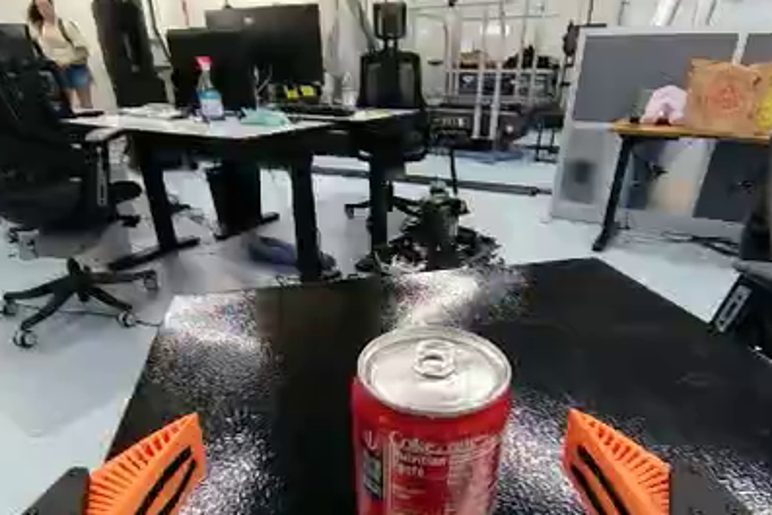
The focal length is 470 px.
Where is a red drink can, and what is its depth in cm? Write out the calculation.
Pixel: (430, 469)
Endpoints: (354, 465), (498, 465)
Apparent size = 498 - 354 = 144 px
True size ≈ 5.1 cm
Depth = focal length * true size / apparent size = 470 * 5.1 / 144 = 16.6 cm
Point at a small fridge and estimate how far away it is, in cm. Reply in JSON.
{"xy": [271, 362], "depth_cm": 35.2}
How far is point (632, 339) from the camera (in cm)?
38.1
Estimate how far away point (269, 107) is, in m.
2.100
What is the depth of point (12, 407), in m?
1.537
